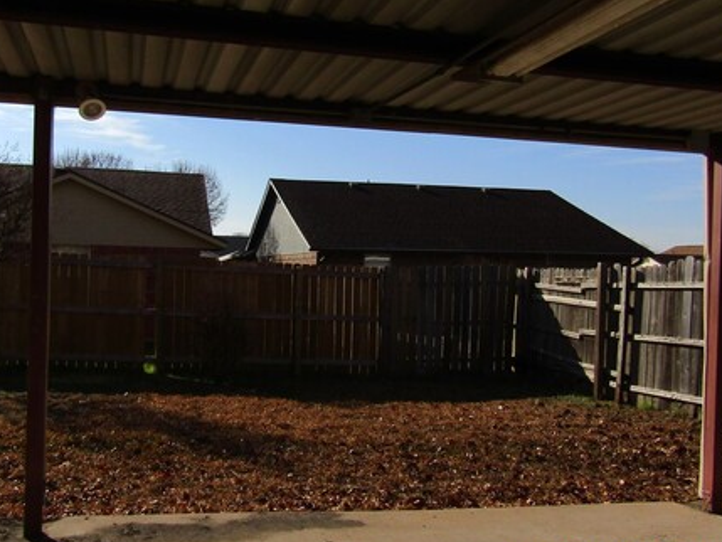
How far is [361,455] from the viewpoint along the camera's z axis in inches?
294

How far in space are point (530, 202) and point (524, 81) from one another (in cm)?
2940

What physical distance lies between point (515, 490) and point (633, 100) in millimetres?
3186

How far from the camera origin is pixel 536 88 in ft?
16.6

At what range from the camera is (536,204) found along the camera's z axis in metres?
33.4

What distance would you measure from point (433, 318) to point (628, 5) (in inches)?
437

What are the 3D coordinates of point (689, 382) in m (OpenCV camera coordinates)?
(4.12, 1.41, 10.26)

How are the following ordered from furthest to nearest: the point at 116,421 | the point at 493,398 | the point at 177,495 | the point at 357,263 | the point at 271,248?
1. the point at 271,248
2. the point at 357,263
3. the point at 493,398
4. the point at 116,421
5. the point at 177,495

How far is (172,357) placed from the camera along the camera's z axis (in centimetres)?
1300

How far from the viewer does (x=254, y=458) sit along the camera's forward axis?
7135 mm

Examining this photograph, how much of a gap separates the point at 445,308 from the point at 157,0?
1098 cm

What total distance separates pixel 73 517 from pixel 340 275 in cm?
890

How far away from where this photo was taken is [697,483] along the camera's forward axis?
683 cm

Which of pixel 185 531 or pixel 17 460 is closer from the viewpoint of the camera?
pixel 185 531

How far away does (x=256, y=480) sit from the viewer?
6396 mm

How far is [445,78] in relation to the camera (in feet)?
15.1

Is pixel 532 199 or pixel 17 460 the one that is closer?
pixel 17 460

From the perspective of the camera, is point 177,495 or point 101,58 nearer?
point 101,58

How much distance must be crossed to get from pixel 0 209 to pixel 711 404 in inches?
405

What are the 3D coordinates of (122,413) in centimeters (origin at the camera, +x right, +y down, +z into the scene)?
(-282, 168, 904)

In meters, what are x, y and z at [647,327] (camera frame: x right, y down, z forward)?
(3.90, 0.77, 11.09)

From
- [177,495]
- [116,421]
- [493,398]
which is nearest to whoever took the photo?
[177,495]

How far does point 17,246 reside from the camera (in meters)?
12.7
